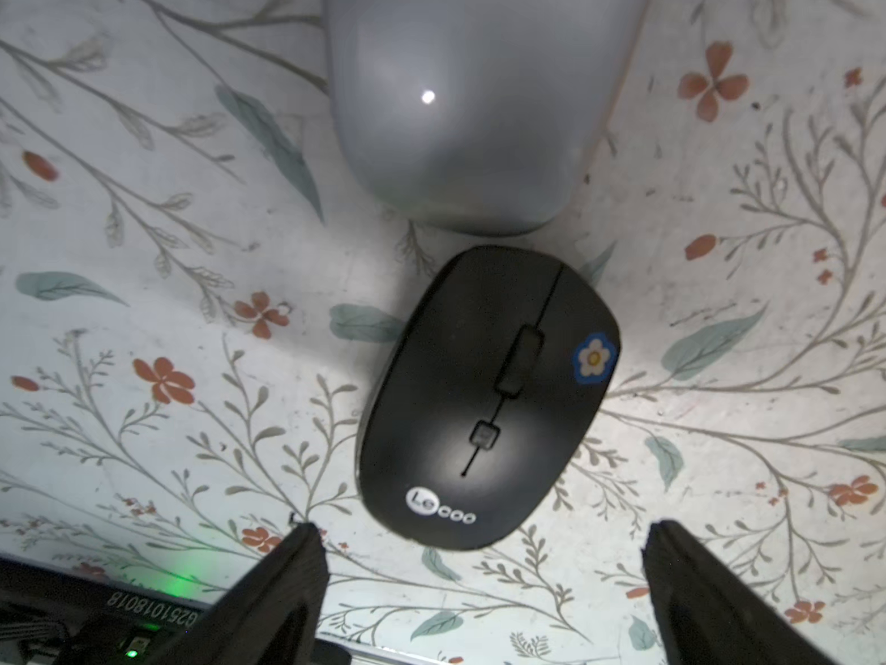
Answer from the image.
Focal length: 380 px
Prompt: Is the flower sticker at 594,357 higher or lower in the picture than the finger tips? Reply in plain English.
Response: In the picture, the flower sticker at 594,357 appears higher than the finger tips.

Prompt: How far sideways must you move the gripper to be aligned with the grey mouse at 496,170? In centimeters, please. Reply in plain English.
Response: Roughly 0.3 cm right.

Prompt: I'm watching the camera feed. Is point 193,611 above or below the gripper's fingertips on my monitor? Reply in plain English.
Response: Point 193,611 appears below the gripper's fingertips in the photo.

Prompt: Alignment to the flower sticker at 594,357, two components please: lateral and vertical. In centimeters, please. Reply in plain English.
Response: Shift 2.9 cm right and 3.8 cm up.

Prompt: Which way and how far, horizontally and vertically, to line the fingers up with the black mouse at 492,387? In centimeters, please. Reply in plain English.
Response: Adjust 0.3 cm right and 3.3 cm up.

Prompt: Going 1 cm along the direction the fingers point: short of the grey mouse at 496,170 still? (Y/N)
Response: Y

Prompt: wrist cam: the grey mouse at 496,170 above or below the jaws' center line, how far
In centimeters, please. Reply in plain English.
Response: Offset is 7.9 cm up.

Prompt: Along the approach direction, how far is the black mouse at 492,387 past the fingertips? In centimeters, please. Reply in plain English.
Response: 1.4 cm from the fingertips.

